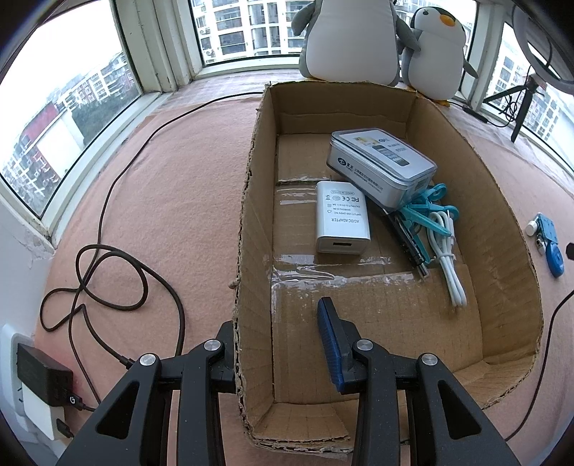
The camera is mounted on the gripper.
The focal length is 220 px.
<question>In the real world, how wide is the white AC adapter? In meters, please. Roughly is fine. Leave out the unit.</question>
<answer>0.03</answer>
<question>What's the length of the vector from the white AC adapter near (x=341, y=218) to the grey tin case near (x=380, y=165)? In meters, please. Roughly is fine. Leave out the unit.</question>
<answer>0.05</answer>
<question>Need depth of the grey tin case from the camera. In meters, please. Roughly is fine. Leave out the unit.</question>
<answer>0.13</answer>
